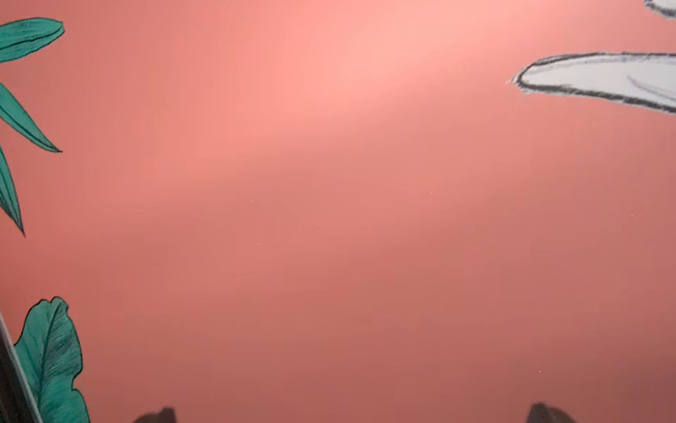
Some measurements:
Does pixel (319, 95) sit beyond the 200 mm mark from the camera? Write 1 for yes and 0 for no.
1
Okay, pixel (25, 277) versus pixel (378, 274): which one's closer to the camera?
pixel (378, 274)
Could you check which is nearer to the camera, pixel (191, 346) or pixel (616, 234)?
pixel (616, 234)
